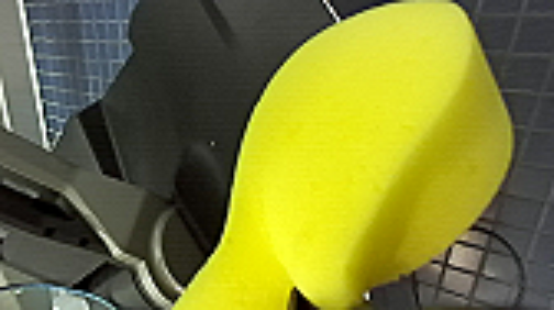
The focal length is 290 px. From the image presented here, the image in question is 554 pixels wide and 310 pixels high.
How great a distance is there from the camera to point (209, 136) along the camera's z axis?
32.9cm

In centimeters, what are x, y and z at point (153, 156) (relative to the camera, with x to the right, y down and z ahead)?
(-18.4, -0.2, 45.8)

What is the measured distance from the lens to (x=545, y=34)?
343mm

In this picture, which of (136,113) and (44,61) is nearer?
(136,113)

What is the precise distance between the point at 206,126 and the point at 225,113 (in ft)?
0.110

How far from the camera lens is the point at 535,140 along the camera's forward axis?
37.3 cm

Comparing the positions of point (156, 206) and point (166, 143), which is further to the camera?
point (166, 143)

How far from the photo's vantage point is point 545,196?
38.5 cm

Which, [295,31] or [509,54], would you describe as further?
[509,54]

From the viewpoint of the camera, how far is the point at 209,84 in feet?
1.053

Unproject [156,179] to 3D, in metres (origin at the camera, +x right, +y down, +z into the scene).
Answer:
(-0.180, 0.035, 0.461)

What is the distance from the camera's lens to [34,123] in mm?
987

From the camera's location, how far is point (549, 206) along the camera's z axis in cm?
38.5

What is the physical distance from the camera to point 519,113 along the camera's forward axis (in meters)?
0.373

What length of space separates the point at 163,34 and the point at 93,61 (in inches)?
25.16

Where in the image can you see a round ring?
(486, 265)

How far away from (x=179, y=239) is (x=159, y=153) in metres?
0.200

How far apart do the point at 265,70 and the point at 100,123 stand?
0.369 meters
